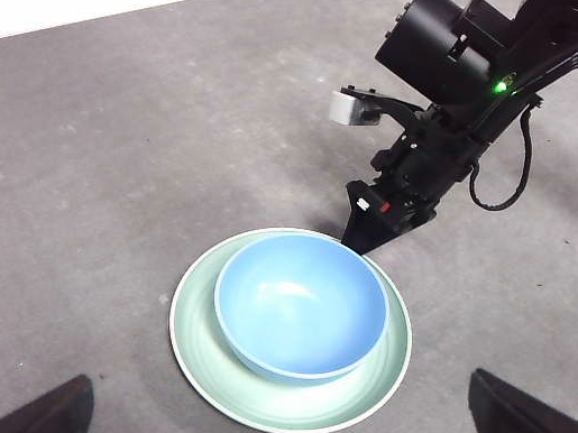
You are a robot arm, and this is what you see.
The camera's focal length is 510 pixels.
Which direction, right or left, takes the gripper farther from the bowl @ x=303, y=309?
Left
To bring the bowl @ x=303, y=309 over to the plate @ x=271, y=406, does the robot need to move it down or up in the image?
Down
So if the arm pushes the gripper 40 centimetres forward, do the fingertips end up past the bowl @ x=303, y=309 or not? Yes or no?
Yes
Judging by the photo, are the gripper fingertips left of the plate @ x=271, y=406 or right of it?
Right
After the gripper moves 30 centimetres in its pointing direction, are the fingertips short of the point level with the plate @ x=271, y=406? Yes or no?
No
